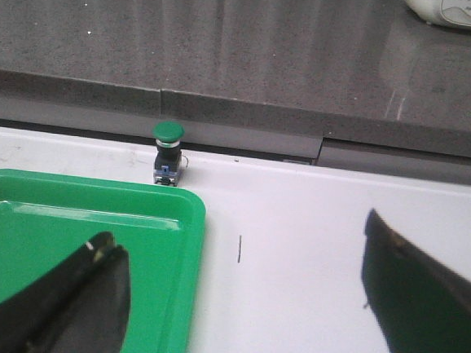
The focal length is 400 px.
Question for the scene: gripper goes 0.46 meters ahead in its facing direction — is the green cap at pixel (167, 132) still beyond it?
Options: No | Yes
No
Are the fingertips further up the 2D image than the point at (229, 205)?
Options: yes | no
no
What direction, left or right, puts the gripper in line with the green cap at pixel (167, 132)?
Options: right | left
left
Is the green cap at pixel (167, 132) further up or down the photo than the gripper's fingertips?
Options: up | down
up
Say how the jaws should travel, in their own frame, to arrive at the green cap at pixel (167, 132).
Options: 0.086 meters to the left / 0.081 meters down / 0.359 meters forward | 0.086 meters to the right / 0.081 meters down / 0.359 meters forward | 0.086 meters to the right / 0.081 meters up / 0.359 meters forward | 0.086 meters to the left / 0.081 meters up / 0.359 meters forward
0.086 meters to the left / 0.081 meters down / 0.359 meters forward
